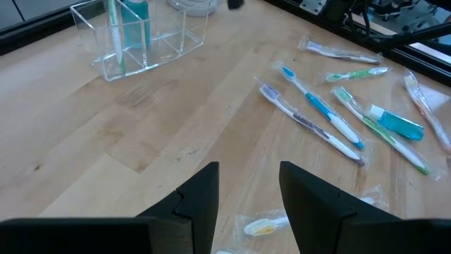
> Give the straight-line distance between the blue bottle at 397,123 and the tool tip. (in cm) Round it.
Close to 37 centimetres.
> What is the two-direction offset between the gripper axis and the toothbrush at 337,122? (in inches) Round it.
To line the gripper up with the toothbrush at 337,122 in its own frame, it should move 6 inches to the right and 2 inches down.
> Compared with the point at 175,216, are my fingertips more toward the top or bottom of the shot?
The fingertips are closer to the top edge than the point at 175,216.
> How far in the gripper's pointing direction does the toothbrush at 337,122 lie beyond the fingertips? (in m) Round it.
0.23 metres ahead.
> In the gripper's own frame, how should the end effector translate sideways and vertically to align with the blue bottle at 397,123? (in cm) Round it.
Go 26 centimetres to the right and 6 centimetres down.
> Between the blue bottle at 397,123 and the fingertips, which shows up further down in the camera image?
The fingertips are further down in the camera image.
